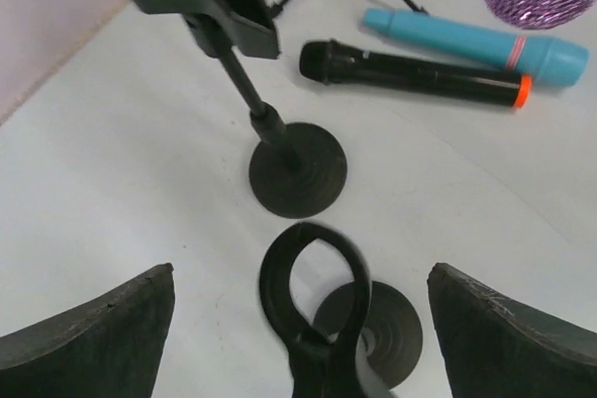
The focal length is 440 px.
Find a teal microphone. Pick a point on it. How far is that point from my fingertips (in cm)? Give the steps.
Where the fingertips would meet: pixel (300, 275), depth ≈ 14.9 cm
Teal microphone: pixel (546, 58), depth ≈ 42.5 cm
Ahead = object depth - fingertip depth = 42.5 - 14.9 = 27.6 cm
Right of the fingertips ≈ 24.0 cm
Down from the fingertips ≈ -17.9 cm
Straight-line distance = √(ahead² + right² + down²) = √(27.6² + 24.0² + (-17.9)²) = 40.7 cm
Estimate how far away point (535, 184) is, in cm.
44.0
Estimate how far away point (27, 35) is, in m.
0.551
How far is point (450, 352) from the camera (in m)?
0.127
